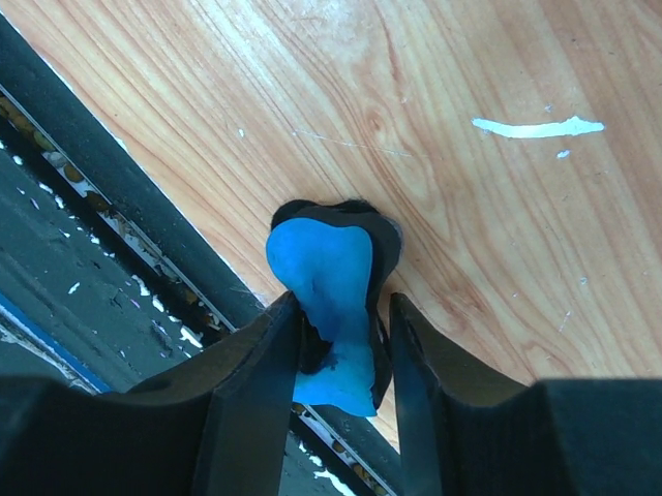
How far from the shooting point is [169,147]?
0.477 feet

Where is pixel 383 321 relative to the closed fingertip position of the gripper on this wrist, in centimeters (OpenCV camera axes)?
(1.3, 0.7, 0.4)

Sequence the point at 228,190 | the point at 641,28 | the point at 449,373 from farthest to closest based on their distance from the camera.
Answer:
1. the point at 228,190
2. the point at 641,28
3. the point at 449,373

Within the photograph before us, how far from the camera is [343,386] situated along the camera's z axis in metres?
0.143

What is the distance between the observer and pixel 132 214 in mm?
172

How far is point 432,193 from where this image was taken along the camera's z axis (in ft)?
0.430

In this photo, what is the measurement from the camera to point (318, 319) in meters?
0.135

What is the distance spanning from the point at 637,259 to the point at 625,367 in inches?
1.65

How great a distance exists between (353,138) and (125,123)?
0.241ft

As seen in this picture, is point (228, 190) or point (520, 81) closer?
point (520, 81)

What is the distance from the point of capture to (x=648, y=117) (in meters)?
0.108

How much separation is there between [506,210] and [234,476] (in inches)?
4.01

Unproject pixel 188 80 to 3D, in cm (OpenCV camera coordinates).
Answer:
(-4.1, -4.9, 13.3)

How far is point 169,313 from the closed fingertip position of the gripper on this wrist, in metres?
0.076

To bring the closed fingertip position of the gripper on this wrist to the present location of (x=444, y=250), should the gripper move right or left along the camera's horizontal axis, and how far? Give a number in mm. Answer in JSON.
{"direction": "right", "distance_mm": 31}

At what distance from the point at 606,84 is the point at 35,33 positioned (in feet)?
0.533

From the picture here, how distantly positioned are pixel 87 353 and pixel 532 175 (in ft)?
0.638

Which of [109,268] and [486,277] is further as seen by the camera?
[109,268]

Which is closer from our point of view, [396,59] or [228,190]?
[396,59]

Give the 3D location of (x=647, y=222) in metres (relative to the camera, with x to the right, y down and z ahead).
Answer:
(0.090, -0.007, 0.120)

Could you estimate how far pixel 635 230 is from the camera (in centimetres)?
12.1

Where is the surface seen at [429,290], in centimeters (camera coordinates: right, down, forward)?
(3.3, 1.4, 14.7)

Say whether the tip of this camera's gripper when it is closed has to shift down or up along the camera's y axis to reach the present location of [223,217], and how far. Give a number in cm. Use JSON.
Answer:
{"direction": "up", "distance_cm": 2.9}

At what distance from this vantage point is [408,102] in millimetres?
121

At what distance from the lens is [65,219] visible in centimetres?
17.1

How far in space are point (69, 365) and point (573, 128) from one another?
0.219 metres

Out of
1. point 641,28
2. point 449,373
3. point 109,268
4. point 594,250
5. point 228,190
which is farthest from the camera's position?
point 109,268
